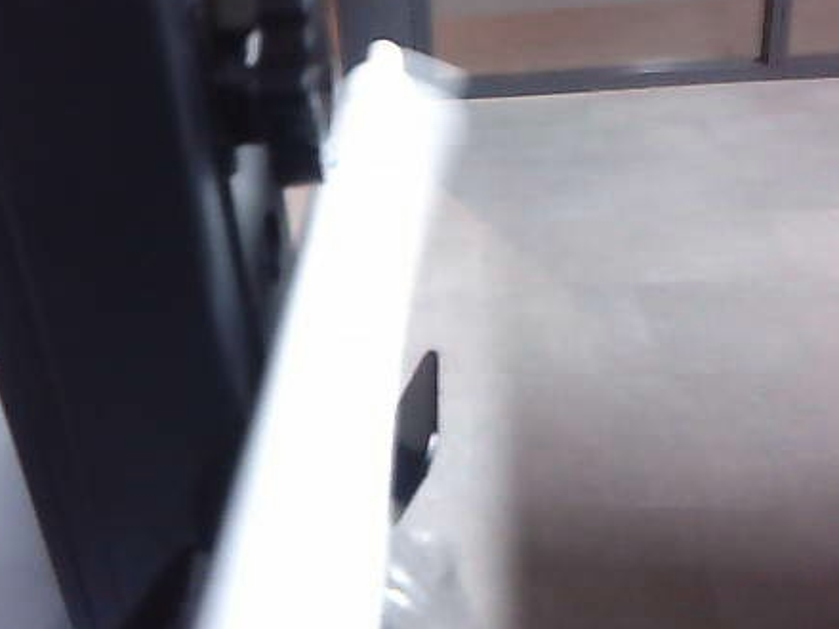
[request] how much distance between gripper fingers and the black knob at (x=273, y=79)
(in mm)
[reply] 52
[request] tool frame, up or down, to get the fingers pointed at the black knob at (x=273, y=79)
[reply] up
